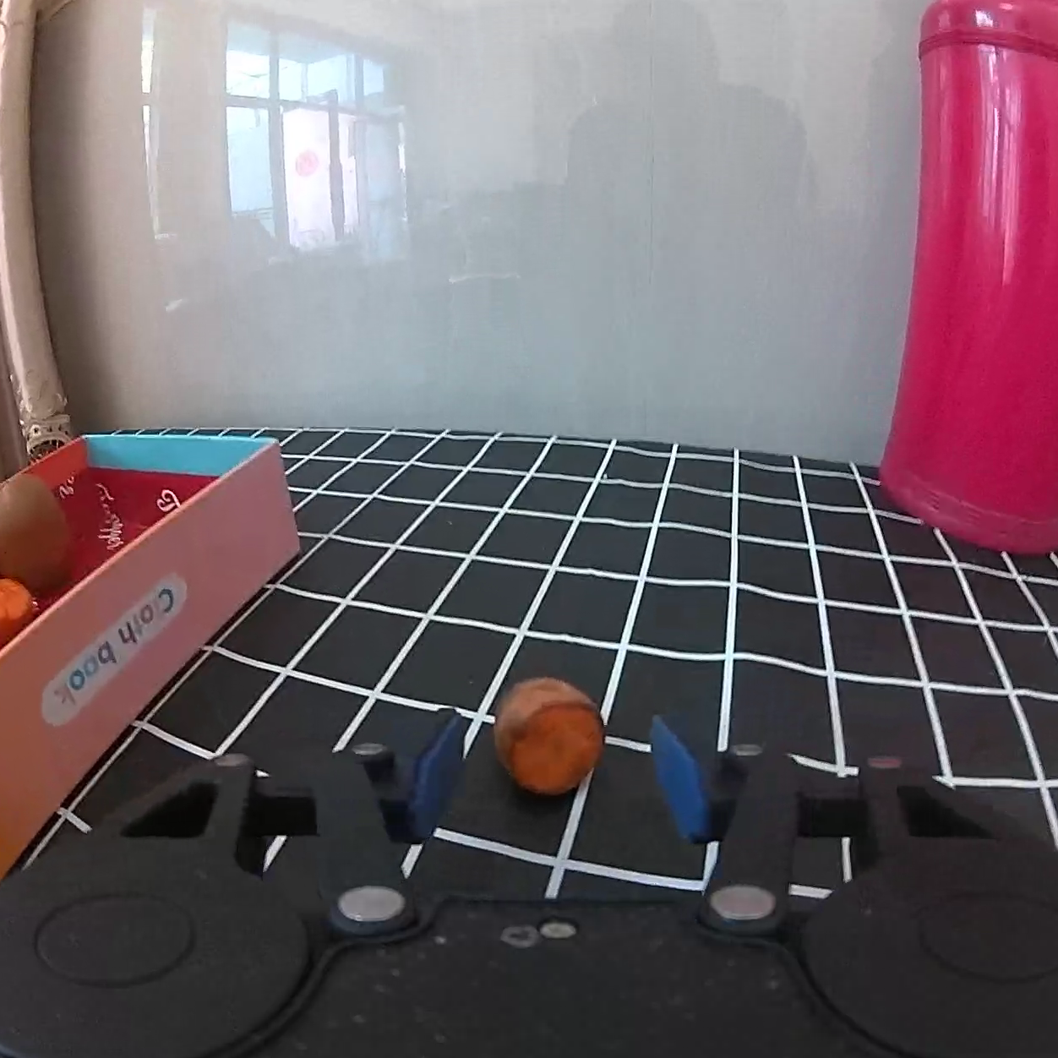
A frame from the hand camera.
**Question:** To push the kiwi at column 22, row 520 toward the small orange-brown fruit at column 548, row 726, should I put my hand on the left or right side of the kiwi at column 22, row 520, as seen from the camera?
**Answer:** left

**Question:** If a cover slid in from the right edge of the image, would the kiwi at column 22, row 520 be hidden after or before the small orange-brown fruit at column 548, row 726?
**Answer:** after

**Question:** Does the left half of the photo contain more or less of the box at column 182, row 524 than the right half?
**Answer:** more

